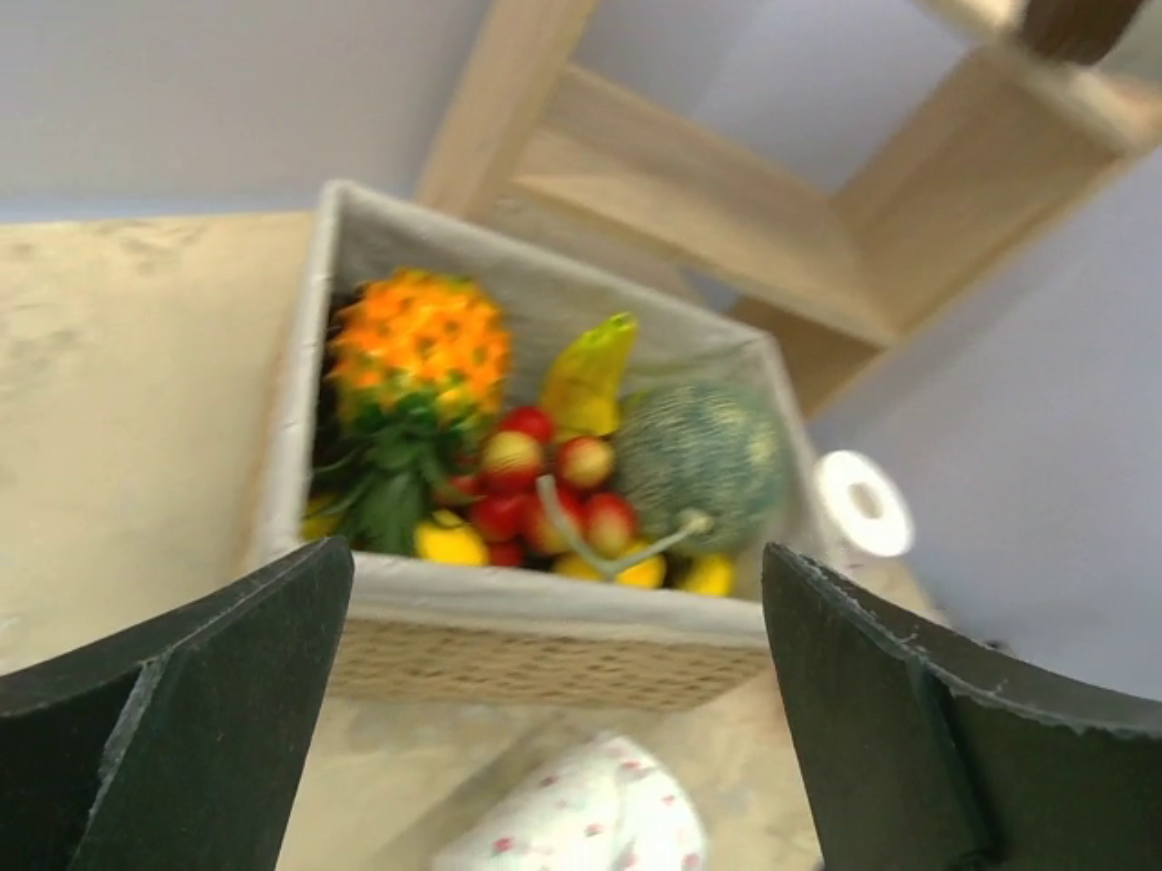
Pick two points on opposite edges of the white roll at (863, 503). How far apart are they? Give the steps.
Actual size ≈ 10.5 cm
Opposite edges: (828, 456), (901, 553)
Size in the image = √((901 − 828)² + (553 − 456)²) = 121 px
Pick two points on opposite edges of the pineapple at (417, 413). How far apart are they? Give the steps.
Actual size ≈ 8.2 cm
Opposite edges: (336, 399), (488, 426)
Size in the image = √((488 − 336)² + (426 − 399)²) = 154 px
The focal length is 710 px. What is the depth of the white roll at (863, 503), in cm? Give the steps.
Depth = focal length × actual size ÷ size in the image = 710 × 10.5 ÷ 121 = 61.6 cm
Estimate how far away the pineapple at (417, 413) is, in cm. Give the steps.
Depth = focal length × actual size ÷ size in the image = 710 × 8.2 ÷ 154 = 37.8 cm
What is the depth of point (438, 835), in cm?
42.1
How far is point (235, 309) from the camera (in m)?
0.55
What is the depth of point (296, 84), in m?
0.55
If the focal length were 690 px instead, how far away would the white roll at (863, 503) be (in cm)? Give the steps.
Depth = focal length × actual size ÷ size in the image = 690 × 10.5 ÷ 121 = 59.9 cm
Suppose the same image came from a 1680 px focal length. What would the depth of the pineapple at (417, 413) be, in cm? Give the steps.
Depth = focal length × actual size ÷ size in the image = 1680 × 8.2 ÷ 154 = 89.5 cm
